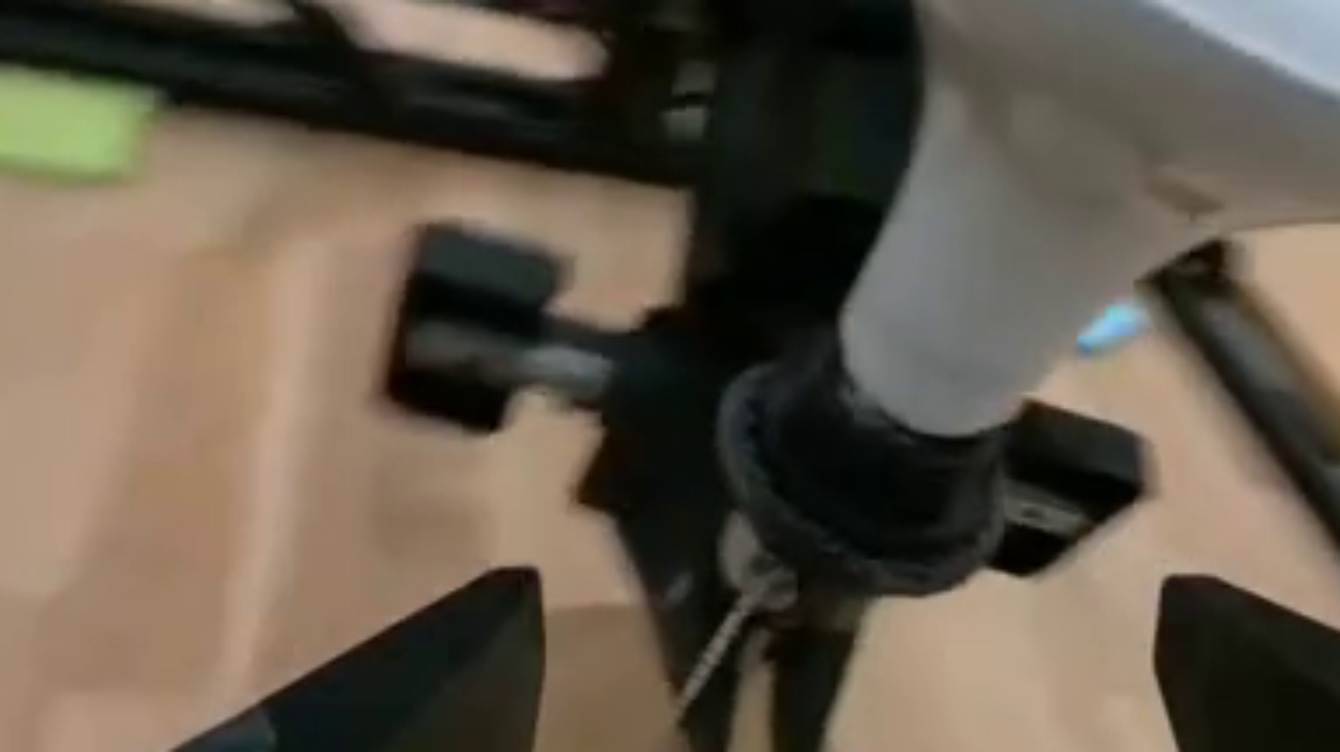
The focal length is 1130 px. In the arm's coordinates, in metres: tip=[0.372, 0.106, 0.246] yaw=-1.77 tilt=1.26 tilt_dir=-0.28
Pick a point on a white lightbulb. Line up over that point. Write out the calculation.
White lightbulb: at (1268, 22)
Going straight down, the gripper lands: below the image
Gap right in the image: about 0.031 m
Gap up in the image: about 0.041 m
Image right, in the arm's axes = (cos(yaw), sin(yaw)) = (cos(-1.77), sin(-1.77)) = (-0.198, -0.980)
Image up, in the arm's axes = (-sin(yaw), cos(yaw)) = (0.980, -0.198)
Move = gap right * image right + gap up * image up = 0.031 * (-0.198, -0.980) + 0.041 * (0.980, -0.198) = (0.034, -0.038) m
New position = tip + move = (0.372, 0.106) + (0.034, -0.038) = (0.406, 0.068) m
Length of the move = sqrt(0.034^2 + (-0.038)^2) = 0.051 m
Lined up before moving (within 0.02 m)? 0.051 >= 0.02, so no
